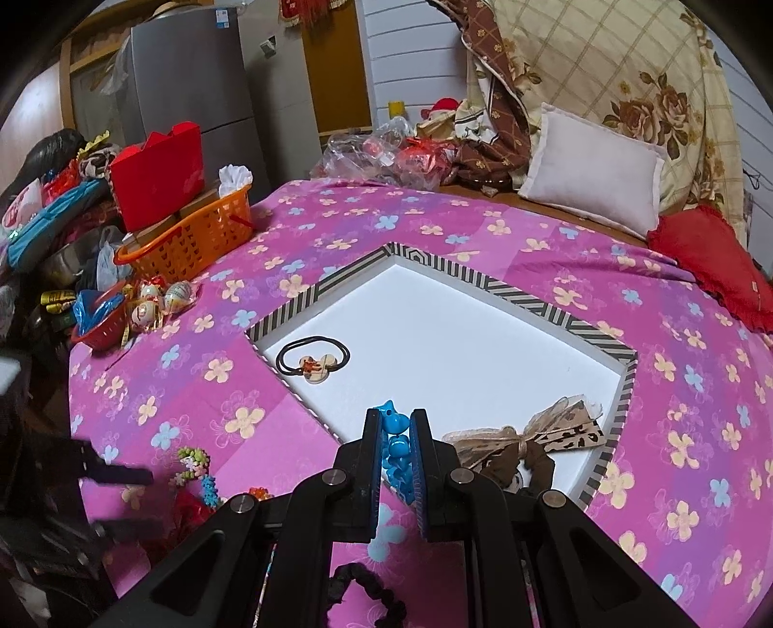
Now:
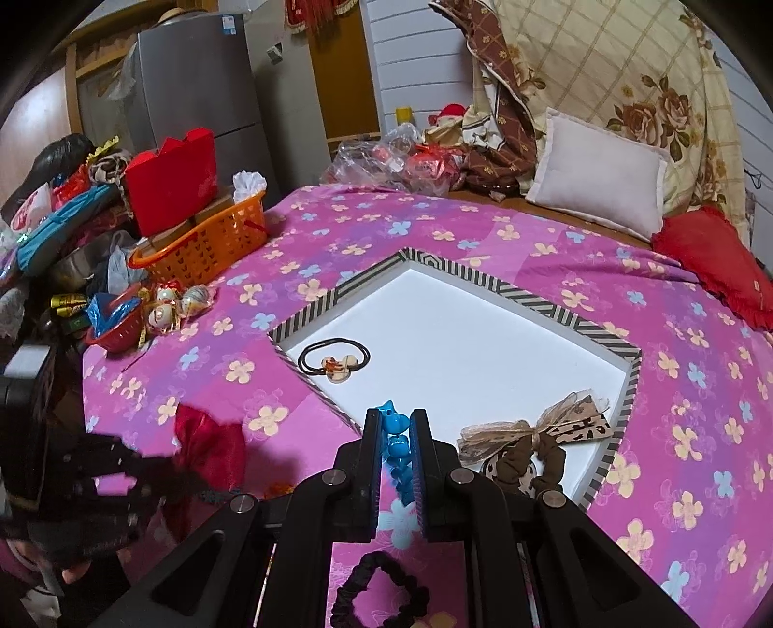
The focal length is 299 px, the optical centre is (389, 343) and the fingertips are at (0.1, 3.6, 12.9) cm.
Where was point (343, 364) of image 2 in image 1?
[322, 364]
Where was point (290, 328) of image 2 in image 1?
[268, 326]
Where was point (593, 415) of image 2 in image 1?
[584, 422]
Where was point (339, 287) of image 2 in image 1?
[320, 283]
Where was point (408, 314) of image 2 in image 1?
[391, 311]
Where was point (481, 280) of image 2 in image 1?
[469, 276]
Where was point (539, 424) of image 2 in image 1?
[526, 432]
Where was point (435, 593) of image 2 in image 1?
[412, 606]
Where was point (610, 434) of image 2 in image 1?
[603, 442]
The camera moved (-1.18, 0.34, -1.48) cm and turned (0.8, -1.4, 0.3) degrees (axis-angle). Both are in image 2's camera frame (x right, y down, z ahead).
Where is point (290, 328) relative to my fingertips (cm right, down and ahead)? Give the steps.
Same point in image 1: (268, 326)
Lens distortion: too large to triangulate
Depth ≈ 32.1 cm
Right of the camera ≈ -11.1 cm
Down from the camera ≈ -1.6 cm
From the fingertips = (right, down, depth) - fingertips = (-11.1, -1.6, 32.1) - (0.1, 3.6, 12.9) = (-11.2, -5.2, 19.2) cm
Would closing now pinch that exact spot? no
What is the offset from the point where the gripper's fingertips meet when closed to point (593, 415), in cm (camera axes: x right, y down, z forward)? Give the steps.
Same point in image 1: (584, 422)
Lens distortion: significant, but it mostly cancels in the depth
Corrected for the turn = (584, 422) rotated by (-0.8, 1.4, -0.3) degrees = (596, 427)
Disparity in y = 427 - 415 = 12 px
Pixels from centre = 427 - 343 = 84 px
Depth = (focal length · move down - pixels from centre · move ahead) / disparity = (299 · 0.34 - 84 · (-1.48)) / 12 = (101.66 - (-124.32)) / 12 = 225.98 / 12 = 18.8 cm
Right of the camera ≈ 15.9 cm
Down from the camera ≈ 5.6 cm
From the fingertips = (right, down, depth) - fingertips = (15.9, 5.6, 18.8) - (0.1, 3.6, 12.9) = (15.8, 2.0, 5.9) cm
Would closing now pinch that exact spot? no
